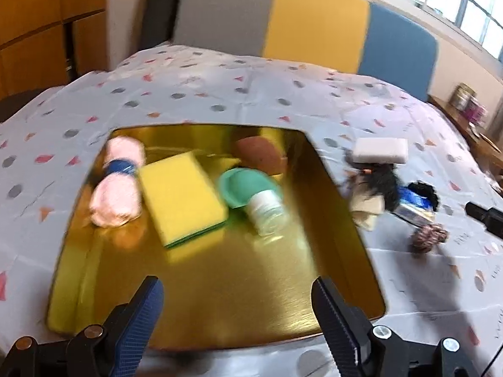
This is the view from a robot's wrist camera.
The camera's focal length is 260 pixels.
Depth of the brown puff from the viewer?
325 mm
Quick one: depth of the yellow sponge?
263 mm
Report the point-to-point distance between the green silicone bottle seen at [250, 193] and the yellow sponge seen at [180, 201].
74 mm
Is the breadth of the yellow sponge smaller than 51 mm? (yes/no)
No
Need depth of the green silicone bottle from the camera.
277 mm
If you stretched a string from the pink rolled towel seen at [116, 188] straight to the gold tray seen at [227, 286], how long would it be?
155 mm
